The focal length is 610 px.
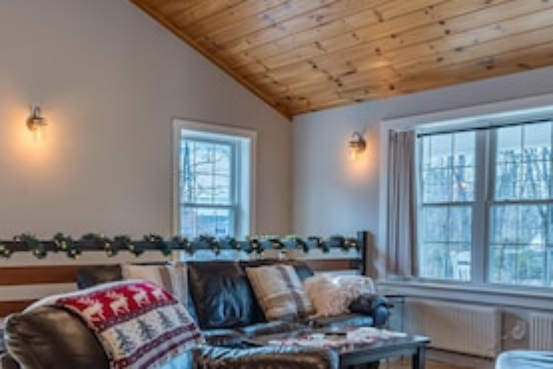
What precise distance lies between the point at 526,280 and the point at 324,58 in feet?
8.48

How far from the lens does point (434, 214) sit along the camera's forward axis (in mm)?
5652

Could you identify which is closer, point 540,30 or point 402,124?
point 540,30

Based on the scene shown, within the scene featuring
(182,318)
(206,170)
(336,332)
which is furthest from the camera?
(206,170)

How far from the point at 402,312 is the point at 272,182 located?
2033 mm

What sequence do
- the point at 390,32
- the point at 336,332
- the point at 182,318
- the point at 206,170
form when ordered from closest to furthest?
1. the point at 182,318
2. the point at 336,332
3. the point at 390,32
4. the point at 206,170

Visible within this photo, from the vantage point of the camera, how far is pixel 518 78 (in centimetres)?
506

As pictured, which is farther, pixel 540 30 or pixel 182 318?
pixel 540 30

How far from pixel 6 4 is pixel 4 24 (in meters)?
0.17

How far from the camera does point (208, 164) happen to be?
633 centimetres

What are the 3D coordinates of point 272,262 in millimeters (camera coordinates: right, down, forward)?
(-39, 657, 5012)

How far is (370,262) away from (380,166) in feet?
3.08

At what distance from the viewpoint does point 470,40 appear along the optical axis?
484 centimetres

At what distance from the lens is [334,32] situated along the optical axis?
5239 millimetres

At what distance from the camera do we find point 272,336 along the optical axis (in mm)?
4032

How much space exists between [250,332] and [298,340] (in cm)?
49

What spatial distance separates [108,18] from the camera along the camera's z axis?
556cm

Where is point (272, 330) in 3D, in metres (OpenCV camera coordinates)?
(-0.03, 1.03, 4.21)

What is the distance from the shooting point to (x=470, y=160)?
5442mm

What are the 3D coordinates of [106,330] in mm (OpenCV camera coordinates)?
(-577, 496, 1996)

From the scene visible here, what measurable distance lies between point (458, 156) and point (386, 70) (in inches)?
39.2

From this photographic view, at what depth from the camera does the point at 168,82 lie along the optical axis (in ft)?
19.4

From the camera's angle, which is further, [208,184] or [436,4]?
[208,184]
